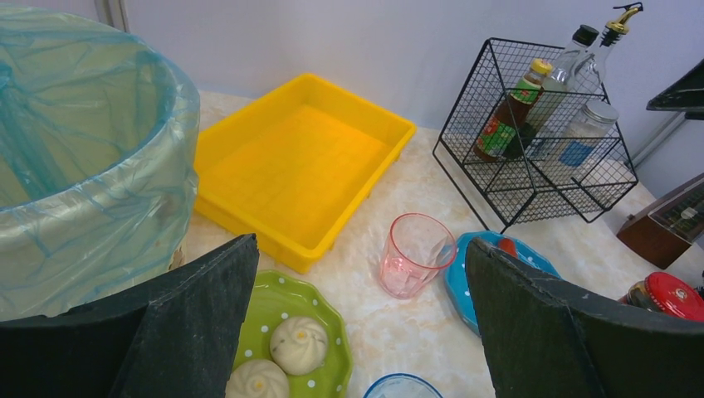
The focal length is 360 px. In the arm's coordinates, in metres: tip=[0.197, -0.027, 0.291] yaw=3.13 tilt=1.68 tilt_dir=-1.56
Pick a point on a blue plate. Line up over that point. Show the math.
Blue plate: at (456, 277)
Spot straight below the gripper: below the image
Gap right in the image ≈ 0.205 m
Gap up in the image ≈ 0.194 m
Image right, in the arm's axes = (cos(yaw), sin(yaw)) = (cos(3.13), sin(3.13)) = (-1.000, 0.012)
Image up, in the arm's axes = (-sin(yaw), cos(yaw)) = (-0.012, -1.000)
Move = gap right * image right + gap up * image up = 0.205 * (-1.000, 0.012) + 0.194 * (-0.012, -1.000) = (-0.207, -0.192) m
New position = tip + move = (0.197, -0.027) + (-0.207, -0.192) = (-0.010, -0.219) m
Distance to move = sqrt((-0.207)^2 + (-0.192)^2) = 0.282 m
Lined up before the move (within 0.02 m)? 0.282 >= 0.02, so no
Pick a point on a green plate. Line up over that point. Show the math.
Green plate: at (286, 298)
Spot straight below the gripper: below the image
Gap right in the image ≈ -0.022 m
Gap up in the image ≈ 0.129 m
Image right, in the arm's axes = (cos(yaw), sin(yaw)) = (cos(3.13), sin(3.13)) = (-1.000, 0.012)
Image up, in the arm's axes = (-sin(yaw), cos(yaw)) = (-0.012, -1.000)
Move = gap right * image right + gap up * image up = -0.022 * (-1.000, 0.012) + 0.129 * (-0.012, -1.000) = (0.020, -0.129) m
New position = tip + move = (0.197, -0.027) + (0.020, -0.129) = (0.217, -0.156) m
Distance to move = sqrt(0.020^2 + (-0.129)^2) = 0.131 m
Lined up before the move (within 0.02 m)? 0.131 >= 0.02, so no
